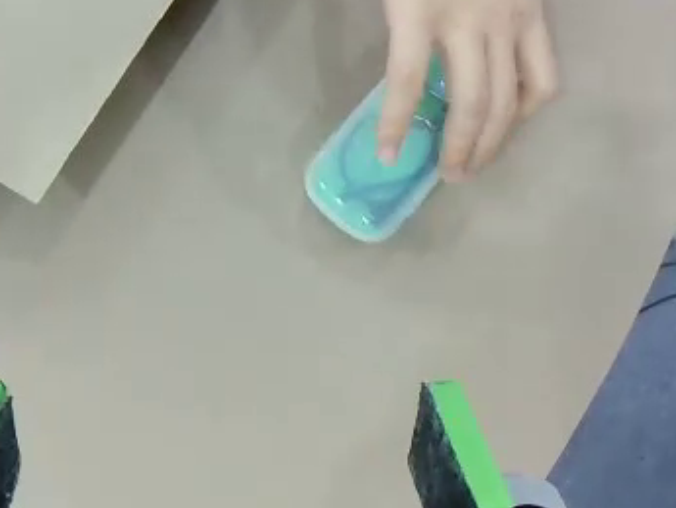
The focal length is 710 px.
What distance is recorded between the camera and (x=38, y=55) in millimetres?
339

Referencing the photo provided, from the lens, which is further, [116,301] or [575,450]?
[575,450]

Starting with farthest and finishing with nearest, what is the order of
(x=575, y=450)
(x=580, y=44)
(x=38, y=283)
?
(x=575, y=450) > (x=580, y=44) > (x=38, y=283)

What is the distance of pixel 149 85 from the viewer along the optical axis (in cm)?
40.7

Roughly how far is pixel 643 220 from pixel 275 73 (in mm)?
258

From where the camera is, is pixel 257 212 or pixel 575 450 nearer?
pixel 257 212

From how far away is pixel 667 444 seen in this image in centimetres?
132.1

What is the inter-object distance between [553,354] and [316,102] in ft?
0.699

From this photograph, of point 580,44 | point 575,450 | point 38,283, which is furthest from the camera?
point 575,450

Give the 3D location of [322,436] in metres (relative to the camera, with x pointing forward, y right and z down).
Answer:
(0.409, -0.007, 0.107)

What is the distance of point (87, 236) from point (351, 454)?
20.3 centimetres

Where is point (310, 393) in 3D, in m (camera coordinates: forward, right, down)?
(0.410, -0.015, 0.081)

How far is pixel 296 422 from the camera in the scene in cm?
40.8

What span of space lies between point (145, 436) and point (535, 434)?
0.238 metres

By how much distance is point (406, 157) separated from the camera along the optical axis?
0.402 m

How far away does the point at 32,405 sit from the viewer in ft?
1.272

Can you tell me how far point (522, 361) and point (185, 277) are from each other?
0.211 meters

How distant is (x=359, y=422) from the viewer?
41.2 centimetres

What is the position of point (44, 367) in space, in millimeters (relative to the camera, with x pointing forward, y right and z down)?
(390, -172, 69)

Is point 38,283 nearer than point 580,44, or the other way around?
point 38,283

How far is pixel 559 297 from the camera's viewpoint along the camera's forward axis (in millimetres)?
433

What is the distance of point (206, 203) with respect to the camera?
40.8 cm

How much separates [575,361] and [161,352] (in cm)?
25.5
